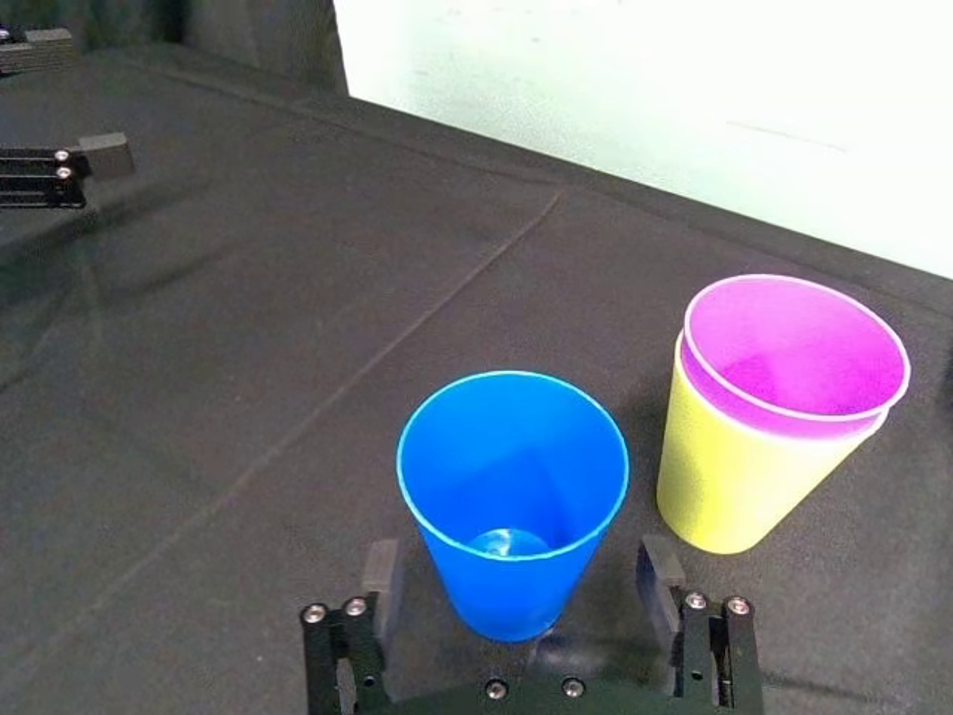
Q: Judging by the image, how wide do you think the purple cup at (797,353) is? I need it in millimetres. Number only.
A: 63
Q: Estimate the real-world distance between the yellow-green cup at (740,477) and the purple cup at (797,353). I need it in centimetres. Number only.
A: 5.5
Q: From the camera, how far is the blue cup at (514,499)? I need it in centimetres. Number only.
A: 22.3
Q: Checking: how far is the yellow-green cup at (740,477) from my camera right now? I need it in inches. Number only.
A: 7.2
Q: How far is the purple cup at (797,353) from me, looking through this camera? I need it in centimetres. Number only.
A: 20.8
